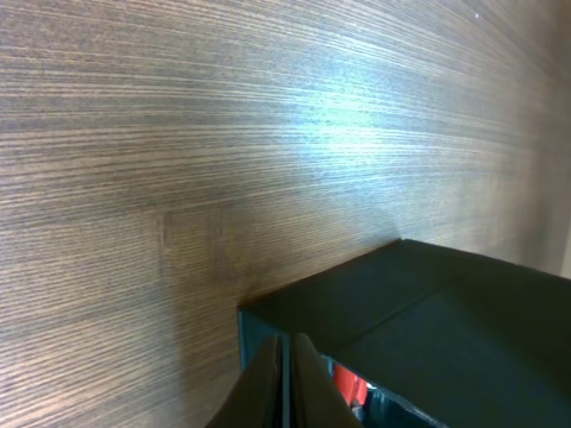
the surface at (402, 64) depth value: 33 centimetres
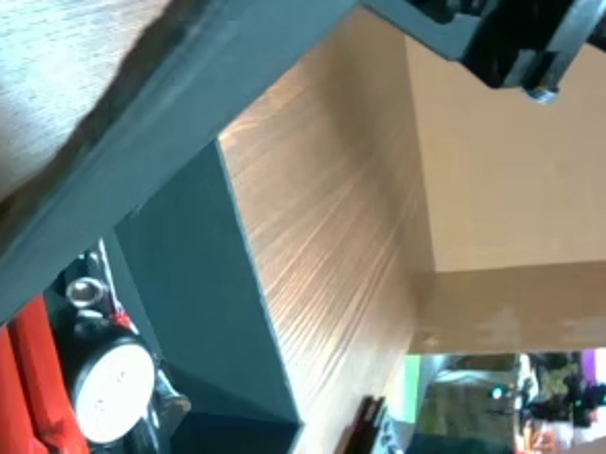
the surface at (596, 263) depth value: 99 centimetres
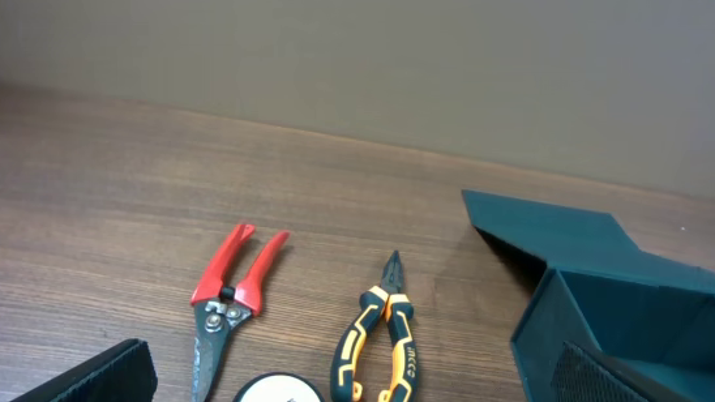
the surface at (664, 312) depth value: 30 centimetres
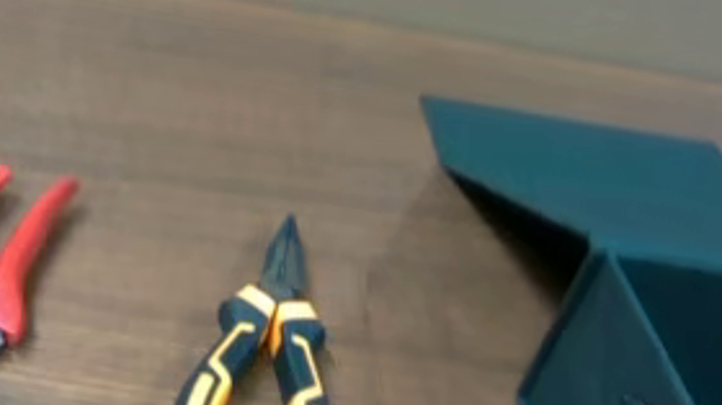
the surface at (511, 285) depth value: 42 centimetres
